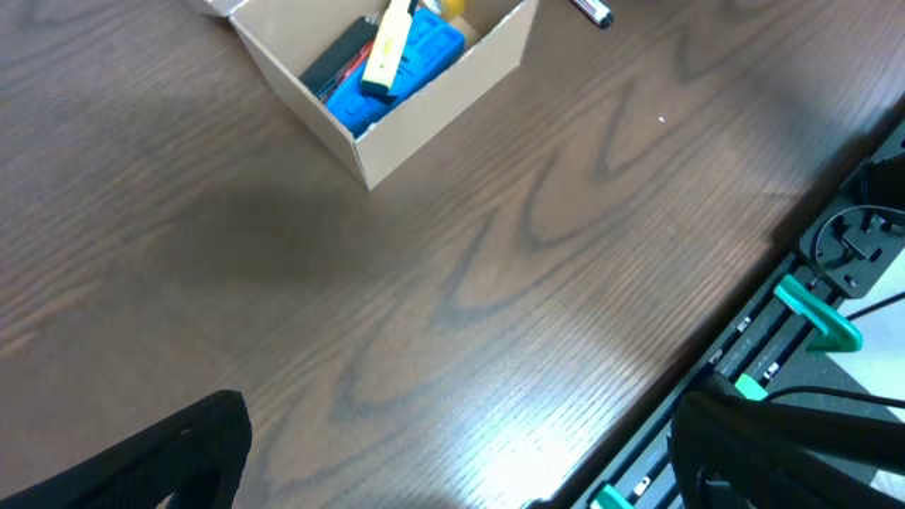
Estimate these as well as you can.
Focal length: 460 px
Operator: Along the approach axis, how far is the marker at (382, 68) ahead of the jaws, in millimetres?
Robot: Something like 344 mm.
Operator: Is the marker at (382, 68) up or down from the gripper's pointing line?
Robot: The gripper should go up.
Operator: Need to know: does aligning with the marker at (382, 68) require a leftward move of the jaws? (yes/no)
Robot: Yes.
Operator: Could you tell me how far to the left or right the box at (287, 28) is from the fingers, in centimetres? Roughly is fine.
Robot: My estimate is 14 cm to the left.
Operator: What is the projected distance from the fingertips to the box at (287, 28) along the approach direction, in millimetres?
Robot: 349 mm from the fingertips.
